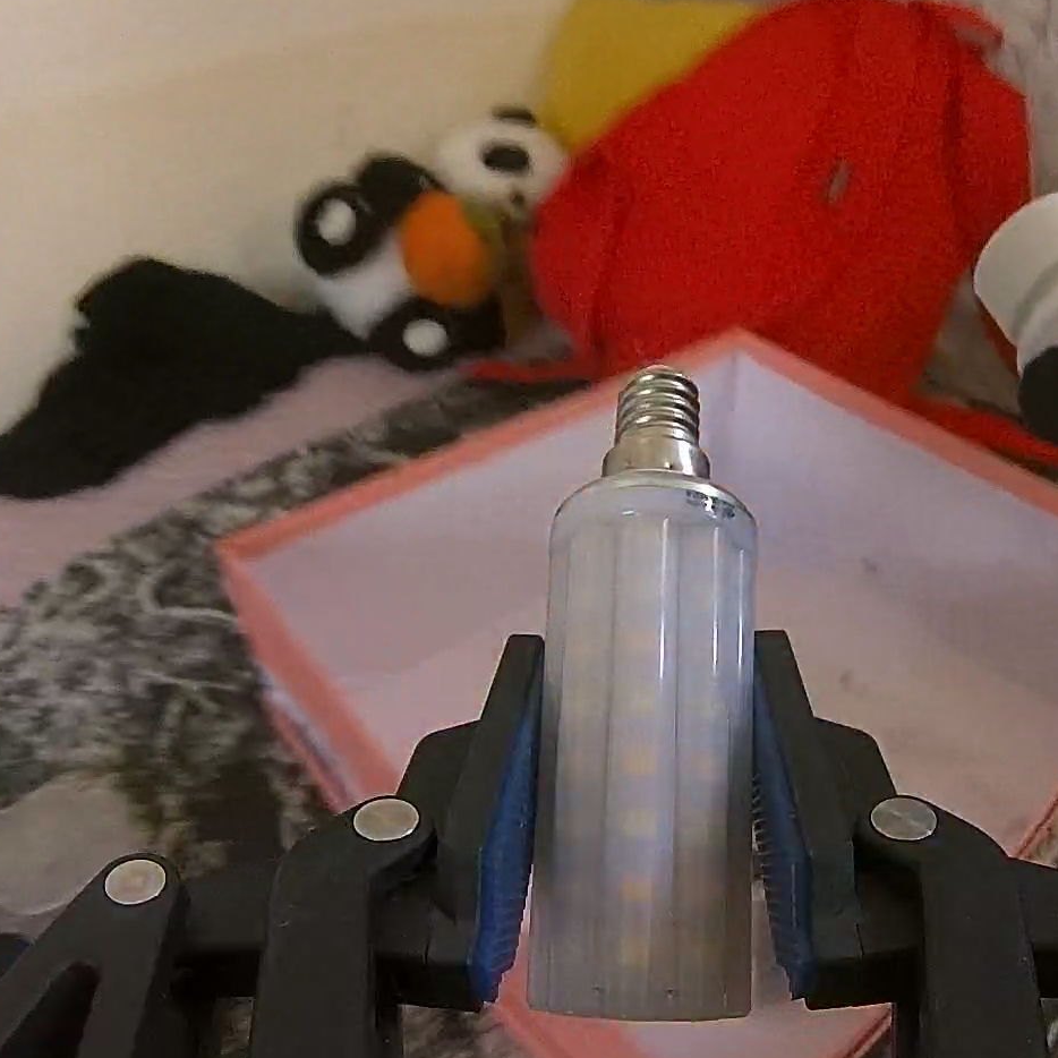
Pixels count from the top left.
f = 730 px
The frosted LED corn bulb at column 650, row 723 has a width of 31mm.
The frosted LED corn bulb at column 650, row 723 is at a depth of 97mm.
